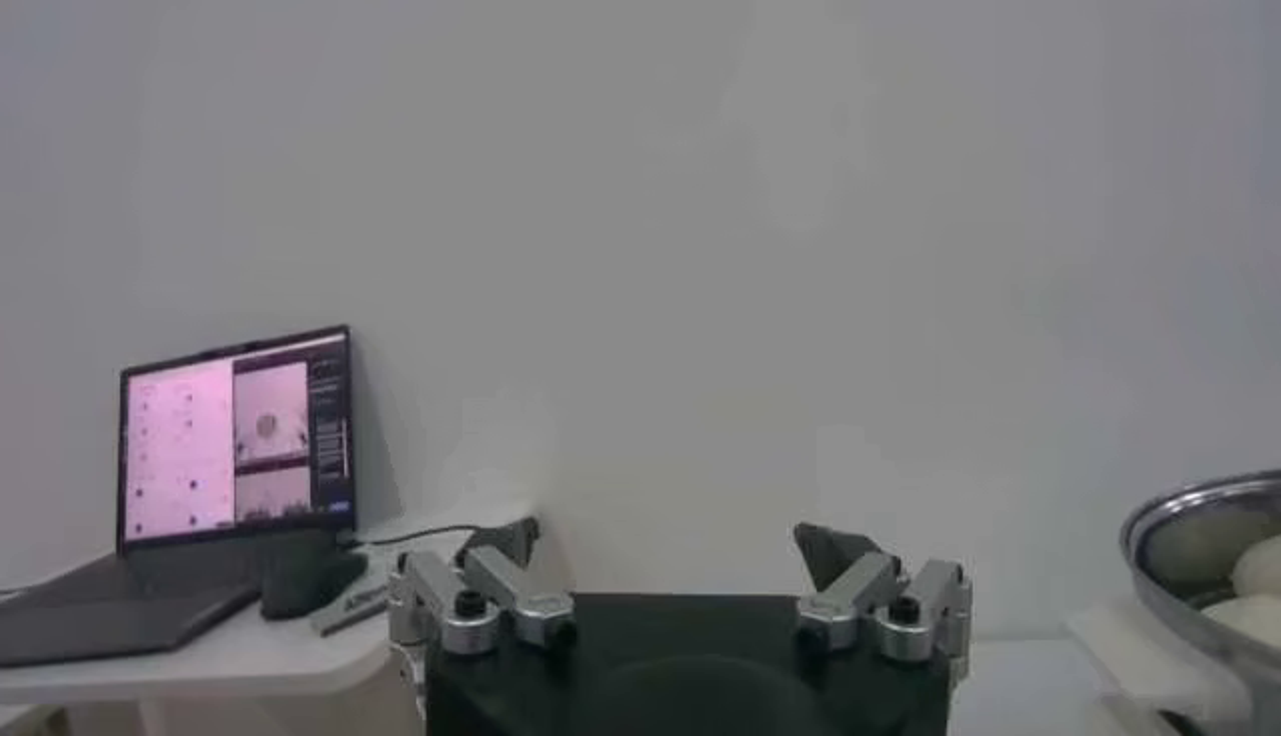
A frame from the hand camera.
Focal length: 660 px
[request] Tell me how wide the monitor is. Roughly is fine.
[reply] 10 inches
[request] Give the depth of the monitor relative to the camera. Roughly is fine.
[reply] 34 inches
